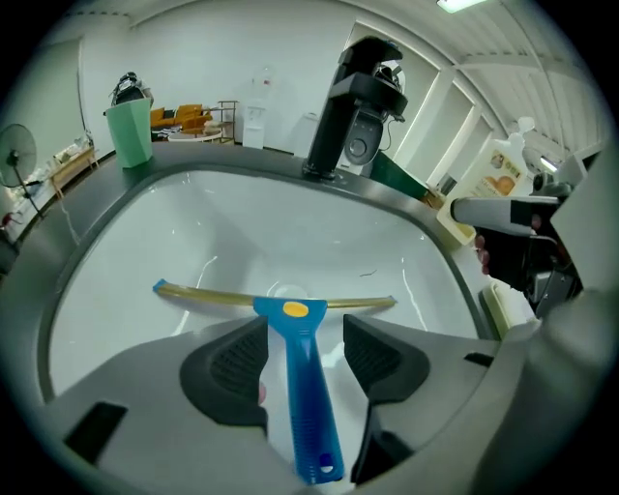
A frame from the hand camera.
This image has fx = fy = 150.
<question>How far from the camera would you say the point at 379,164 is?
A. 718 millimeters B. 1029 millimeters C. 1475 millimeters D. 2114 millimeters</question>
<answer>D</answer>
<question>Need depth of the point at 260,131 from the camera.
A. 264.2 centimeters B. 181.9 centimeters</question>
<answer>B</answer>
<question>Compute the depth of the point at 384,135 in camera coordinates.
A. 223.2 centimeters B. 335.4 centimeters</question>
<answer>A</answer>
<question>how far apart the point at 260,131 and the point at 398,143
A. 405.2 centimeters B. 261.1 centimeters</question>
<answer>B</answer>
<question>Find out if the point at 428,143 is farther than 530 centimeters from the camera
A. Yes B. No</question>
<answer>B</answer>
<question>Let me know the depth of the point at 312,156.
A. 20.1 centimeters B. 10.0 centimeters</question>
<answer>A</answer>
